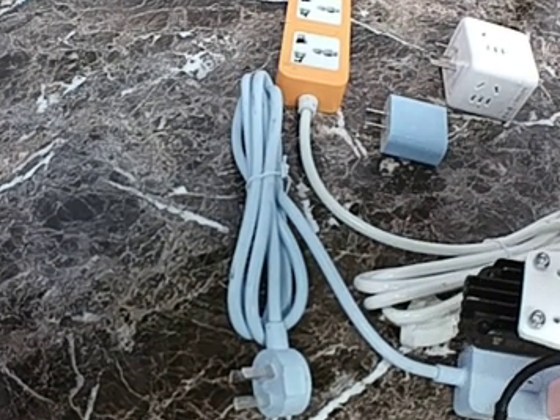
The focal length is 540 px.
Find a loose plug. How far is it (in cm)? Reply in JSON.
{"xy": [277, 386], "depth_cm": 26.9}
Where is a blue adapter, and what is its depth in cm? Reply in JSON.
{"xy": [417, 134], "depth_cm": 33.8}
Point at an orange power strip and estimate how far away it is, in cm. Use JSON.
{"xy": [313, 32], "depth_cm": 36.3}
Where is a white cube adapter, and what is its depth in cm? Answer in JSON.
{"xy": [488, 66], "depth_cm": 33.2}
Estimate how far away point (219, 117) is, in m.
0.367
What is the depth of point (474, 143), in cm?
37.1
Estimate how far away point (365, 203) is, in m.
0.346
